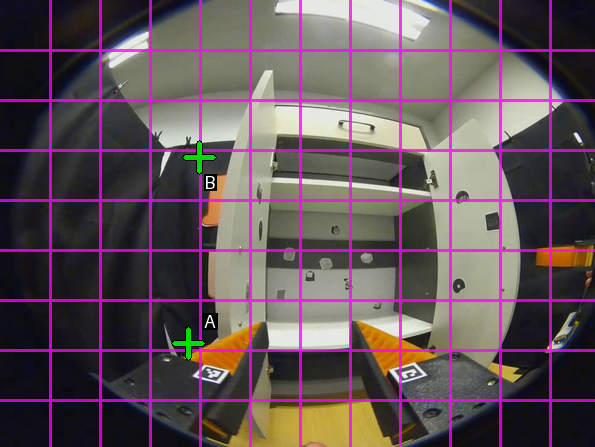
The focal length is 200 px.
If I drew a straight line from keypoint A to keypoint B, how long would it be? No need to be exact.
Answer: Approx. 81 centimeters.
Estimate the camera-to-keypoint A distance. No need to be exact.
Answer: Approx. 55 centimeters.
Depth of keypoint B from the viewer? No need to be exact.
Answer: Approx. 64 centimeters.
